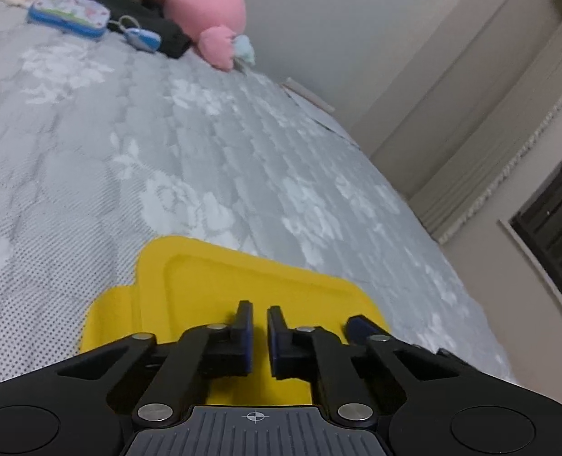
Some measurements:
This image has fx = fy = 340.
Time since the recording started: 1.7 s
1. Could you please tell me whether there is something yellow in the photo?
Yes, there is a yellow object with rounded corners near the gripper.
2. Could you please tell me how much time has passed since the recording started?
1.7 seconds
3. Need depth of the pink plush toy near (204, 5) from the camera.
72.2 cm.
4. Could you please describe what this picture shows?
A black gripper is in front of a yellow object with rounded corners beside a grey patterned mattress or bed, with pink and blue items at the far end and a pale wall to the right.
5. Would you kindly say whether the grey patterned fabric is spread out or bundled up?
The grey patterned fabric is spread out flat.
